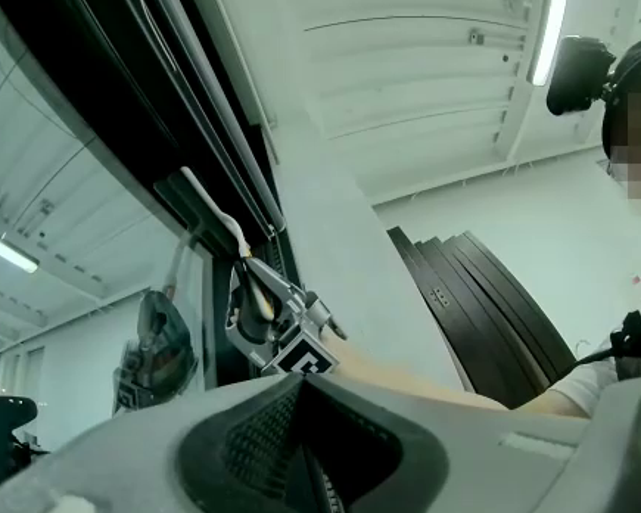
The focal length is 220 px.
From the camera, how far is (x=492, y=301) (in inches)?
22.45

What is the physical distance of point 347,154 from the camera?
5.216 feet

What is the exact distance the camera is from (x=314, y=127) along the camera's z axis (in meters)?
0.89

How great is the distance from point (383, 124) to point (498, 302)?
1404 mm

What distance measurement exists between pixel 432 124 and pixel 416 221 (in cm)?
80.0

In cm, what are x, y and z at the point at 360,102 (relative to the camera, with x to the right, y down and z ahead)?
(27.1, -100.1, 129.1)

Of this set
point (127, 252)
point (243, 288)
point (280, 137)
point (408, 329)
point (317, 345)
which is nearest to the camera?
point (317, 345)

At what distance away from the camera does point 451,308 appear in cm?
49.1

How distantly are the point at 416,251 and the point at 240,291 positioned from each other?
1.567ft

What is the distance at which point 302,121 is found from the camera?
931 mm

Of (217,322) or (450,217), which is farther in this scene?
(450,217)

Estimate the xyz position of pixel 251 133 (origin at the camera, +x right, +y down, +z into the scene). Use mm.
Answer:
(-308, -570, 921)

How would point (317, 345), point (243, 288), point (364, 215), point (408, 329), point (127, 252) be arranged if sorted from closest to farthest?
point (317, 345) < point (243, 288) < point (408, 329) < point (364, 215) < point (127, 252)

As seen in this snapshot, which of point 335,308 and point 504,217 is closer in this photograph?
point 335,308

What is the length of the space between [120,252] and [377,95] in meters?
2.47

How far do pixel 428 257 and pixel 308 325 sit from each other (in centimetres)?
55.7

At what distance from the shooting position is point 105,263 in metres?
1.62

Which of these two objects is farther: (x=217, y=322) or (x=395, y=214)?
(x=395, y=214)

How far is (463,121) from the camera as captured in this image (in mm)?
1558

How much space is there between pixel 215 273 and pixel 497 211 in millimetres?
2326

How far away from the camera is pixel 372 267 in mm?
495

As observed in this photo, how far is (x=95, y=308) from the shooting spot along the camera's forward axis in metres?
1.85

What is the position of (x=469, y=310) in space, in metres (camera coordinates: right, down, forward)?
(0.421, 0.147, 0.561)
